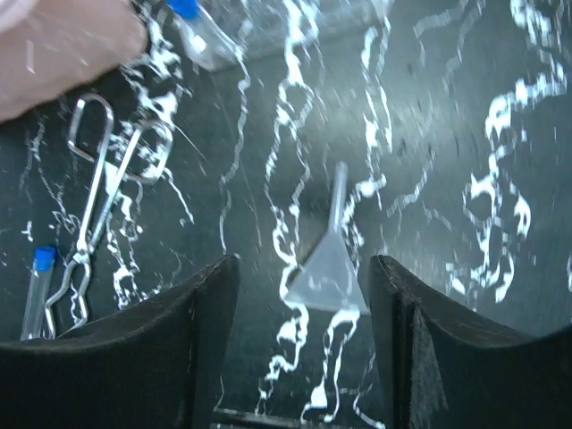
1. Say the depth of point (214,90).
28.9 cm
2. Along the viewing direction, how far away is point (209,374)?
11.2 cm
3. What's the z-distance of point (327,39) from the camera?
27.2 cm
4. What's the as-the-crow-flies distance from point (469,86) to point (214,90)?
18.3 cm
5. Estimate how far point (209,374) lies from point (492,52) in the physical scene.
27.1 cm
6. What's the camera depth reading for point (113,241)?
31.8 cm
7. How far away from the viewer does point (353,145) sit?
28.0 cm
